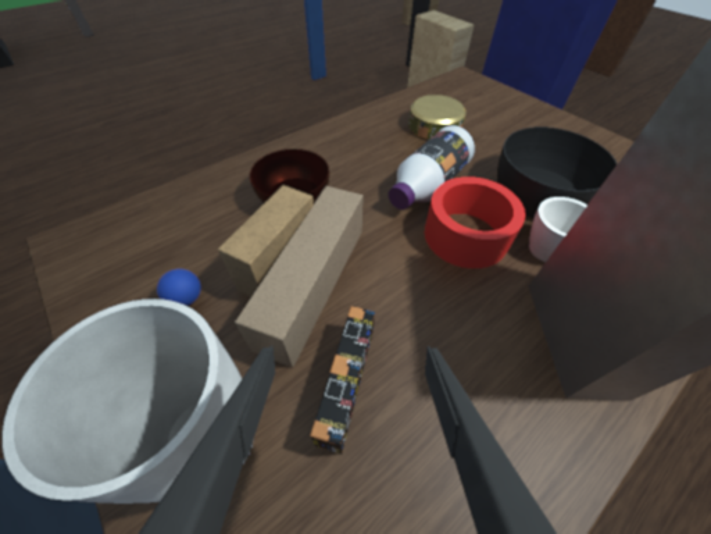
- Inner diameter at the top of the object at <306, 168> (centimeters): 9.4 centimetres
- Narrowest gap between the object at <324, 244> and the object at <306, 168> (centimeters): 1.8 centimetres
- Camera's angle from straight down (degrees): 38°
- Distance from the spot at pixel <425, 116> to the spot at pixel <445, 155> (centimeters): 13.0 centimetres
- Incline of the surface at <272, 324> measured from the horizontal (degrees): 0°
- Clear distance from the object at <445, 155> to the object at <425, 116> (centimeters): 4.0 centimetres
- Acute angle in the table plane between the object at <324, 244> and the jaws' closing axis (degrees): 69°
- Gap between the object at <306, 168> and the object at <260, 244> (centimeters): 0.9 centimetres
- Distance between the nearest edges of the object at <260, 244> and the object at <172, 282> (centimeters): 3.2 centimetres
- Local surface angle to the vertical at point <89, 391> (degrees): 2°
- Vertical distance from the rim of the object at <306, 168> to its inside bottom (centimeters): 3.6 centimetres
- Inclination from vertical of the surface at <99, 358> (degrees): 1°
